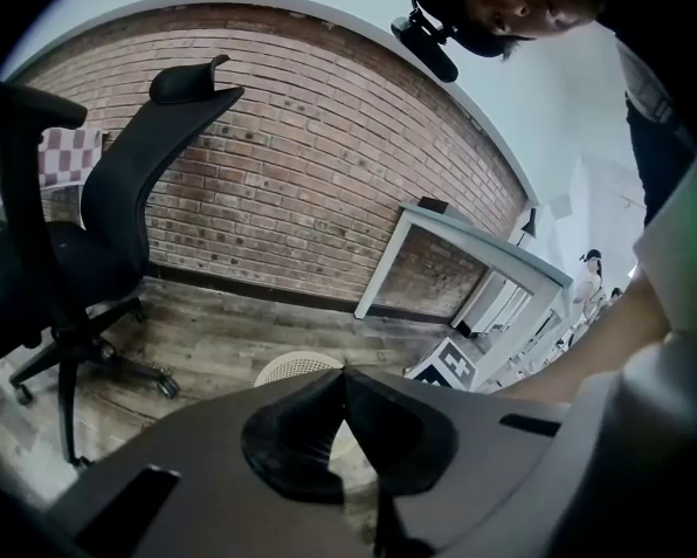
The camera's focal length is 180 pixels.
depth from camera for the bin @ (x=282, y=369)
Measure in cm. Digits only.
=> 41.0
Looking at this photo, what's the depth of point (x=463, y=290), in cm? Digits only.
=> 145.1
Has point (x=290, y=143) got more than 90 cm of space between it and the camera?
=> no
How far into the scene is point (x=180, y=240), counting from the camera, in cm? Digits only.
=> 64.9
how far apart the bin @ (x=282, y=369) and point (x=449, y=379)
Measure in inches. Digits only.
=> 15.7
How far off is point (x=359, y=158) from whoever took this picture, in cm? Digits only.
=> 71.8
